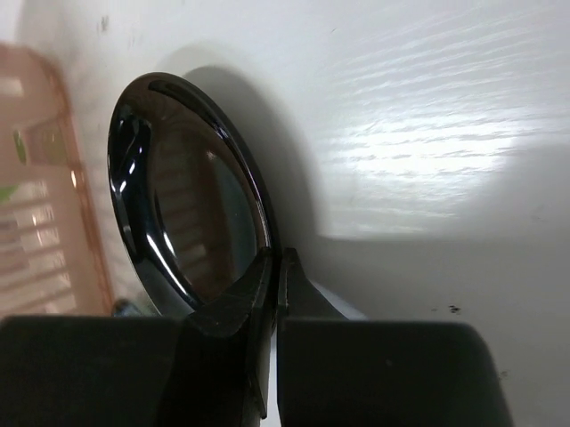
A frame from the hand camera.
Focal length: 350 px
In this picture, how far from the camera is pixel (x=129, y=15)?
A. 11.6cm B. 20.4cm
B.

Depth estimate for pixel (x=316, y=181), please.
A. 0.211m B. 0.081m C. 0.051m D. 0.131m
D.

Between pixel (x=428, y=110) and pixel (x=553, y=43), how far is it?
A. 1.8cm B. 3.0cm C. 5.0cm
B.

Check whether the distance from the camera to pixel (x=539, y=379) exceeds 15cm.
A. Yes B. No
B.

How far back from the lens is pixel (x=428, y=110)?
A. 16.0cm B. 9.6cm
B.

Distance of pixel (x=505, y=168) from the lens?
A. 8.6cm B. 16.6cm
A.

